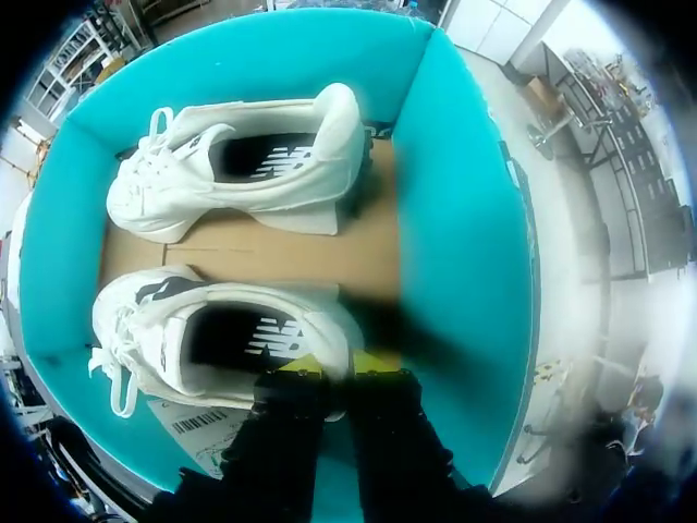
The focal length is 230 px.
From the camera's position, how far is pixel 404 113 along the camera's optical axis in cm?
17.5

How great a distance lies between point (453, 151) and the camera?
0.349ft

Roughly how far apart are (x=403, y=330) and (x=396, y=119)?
207 mm

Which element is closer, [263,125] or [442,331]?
[442,331]

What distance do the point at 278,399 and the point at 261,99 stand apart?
232 mm

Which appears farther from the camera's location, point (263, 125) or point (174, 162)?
point (263, 125)

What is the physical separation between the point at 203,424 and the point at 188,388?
48 mm

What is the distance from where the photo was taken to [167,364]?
3.43 inches

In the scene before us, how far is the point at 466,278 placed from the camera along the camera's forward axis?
0.339ft

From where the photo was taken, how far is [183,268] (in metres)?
0.175

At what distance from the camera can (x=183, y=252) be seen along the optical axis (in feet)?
0.661

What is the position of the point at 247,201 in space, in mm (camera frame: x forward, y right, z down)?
(134, -59, -40)

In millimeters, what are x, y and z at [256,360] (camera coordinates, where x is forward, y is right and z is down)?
(154, -63, 72)

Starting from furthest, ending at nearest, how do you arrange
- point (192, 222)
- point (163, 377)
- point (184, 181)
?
point (192, 222), point (184, 181), point (163, 377)

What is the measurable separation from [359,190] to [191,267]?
189 mm

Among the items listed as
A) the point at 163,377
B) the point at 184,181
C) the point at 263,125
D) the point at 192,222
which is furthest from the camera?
the point at 192,222

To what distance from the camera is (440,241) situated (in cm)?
13.1

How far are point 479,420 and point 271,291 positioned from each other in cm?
12.3

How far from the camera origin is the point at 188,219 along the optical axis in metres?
0.182

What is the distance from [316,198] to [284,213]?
38mm

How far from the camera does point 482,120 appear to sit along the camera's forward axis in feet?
0.246

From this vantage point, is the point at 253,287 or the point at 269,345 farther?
the point at 269,345

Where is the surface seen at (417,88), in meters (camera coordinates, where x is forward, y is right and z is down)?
(0.137, 0.062, -0.141)
